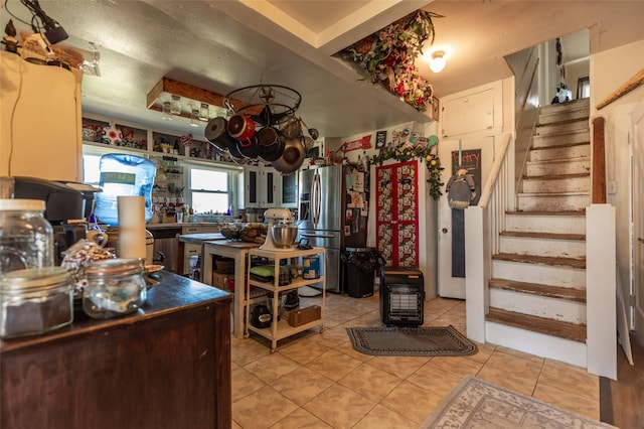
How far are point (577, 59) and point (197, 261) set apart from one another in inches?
327

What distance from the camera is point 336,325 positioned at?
2.97 meters

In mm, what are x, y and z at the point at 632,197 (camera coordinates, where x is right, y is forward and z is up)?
(2799, 2596, 150)

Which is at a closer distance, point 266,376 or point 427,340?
point 266,376

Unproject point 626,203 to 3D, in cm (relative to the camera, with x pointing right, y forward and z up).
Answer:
(285, 269, 10)

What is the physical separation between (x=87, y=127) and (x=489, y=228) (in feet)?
18.1

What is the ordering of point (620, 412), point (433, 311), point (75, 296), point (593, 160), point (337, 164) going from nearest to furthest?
point (75, 296), point (620, 412), point (593, 160), point (433, 311), point (337, 164)

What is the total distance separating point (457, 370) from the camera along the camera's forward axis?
212cm

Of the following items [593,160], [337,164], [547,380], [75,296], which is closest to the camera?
[75,296]

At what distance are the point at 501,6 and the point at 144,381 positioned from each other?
3.10 metres

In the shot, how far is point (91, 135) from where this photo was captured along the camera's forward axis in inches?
169

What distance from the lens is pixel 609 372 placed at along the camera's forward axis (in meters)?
2.01

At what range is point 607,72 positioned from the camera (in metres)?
2.95

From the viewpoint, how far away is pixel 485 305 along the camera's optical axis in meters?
2.62

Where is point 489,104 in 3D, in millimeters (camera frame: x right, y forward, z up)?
(2105, 3617, 1385)

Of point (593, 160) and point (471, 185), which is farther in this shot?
point (471, 185)

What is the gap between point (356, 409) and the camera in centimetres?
170

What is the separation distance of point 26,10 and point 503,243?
4.44m

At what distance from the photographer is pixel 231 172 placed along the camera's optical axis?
19.7 feet

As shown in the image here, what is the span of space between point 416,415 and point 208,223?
15.4 feet

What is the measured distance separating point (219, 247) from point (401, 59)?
2492 millimetres

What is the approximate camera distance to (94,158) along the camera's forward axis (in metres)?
4.51

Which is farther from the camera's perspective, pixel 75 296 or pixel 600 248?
pixel 600 248
